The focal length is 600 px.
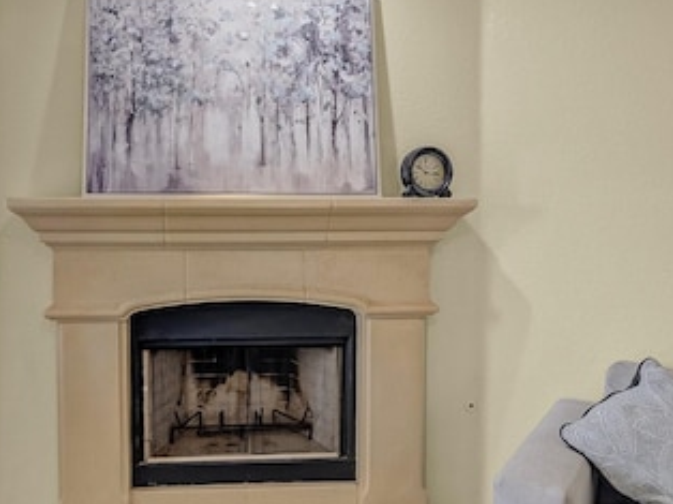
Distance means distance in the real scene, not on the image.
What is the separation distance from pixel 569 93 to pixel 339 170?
0.90 meters

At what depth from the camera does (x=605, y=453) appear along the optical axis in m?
1.90

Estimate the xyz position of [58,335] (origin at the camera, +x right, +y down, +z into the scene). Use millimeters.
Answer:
(-1061, 318, 2135)

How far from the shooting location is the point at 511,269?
2.56m

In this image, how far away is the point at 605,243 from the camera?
2.40 metres

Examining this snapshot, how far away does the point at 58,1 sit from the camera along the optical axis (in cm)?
216

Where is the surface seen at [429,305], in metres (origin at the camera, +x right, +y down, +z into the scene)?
(0.34, 0.21, 2.49)

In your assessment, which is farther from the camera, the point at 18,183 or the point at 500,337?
the point at 500,337

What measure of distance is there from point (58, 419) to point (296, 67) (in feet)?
5.41

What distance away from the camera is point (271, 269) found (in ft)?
7.69

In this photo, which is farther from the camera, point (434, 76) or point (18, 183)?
point (434, 76)

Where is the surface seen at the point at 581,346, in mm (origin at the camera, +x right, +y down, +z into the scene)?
(889, 352, 2457)

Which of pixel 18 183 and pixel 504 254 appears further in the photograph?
pixel 504 254

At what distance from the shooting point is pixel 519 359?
8.42 feet

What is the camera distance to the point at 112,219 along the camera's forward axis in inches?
82.5

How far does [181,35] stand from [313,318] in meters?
1.24

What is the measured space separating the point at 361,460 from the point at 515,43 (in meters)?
1.77

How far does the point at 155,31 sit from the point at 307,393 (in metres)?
1.61

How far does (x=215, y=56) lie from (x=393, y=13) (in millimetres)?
750

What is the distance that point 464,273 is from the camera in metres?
2.60

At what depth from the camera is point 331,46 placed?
2386 mm
